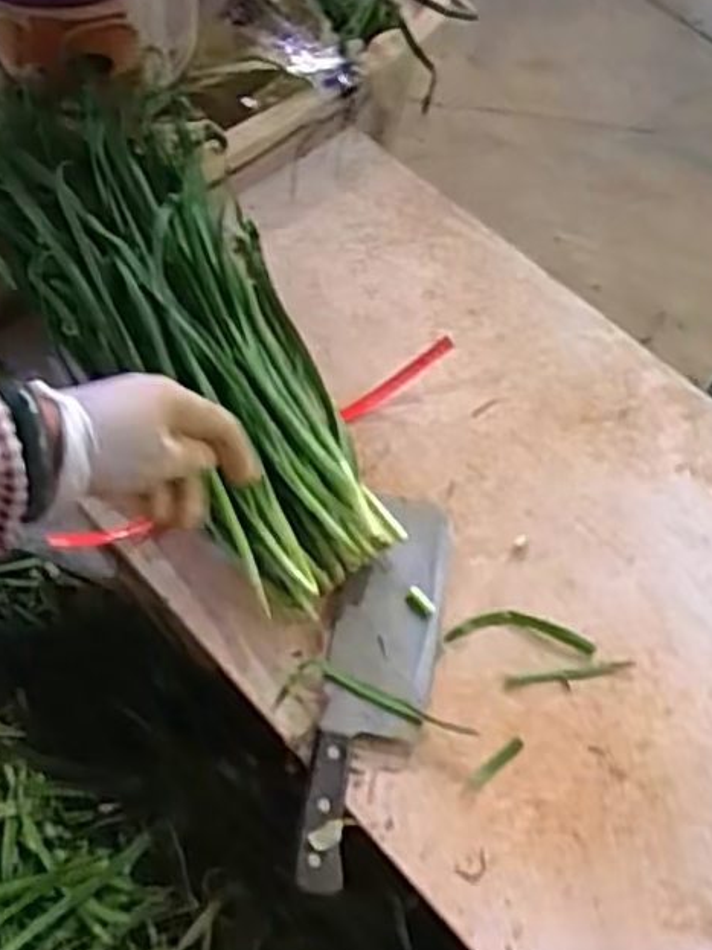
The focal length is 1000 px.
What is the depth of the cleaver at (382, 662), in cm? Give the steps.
Opposite edges: (410, 501), (331, 896)
True size ≈ 26.3 cm
Size in pixels = √((410 - 331)² + (896 - 501)²) = 403 px
Distance from the camera = focal length × true size / size in pixels = 1000 × 26.3 / 403 = 65.3 cm
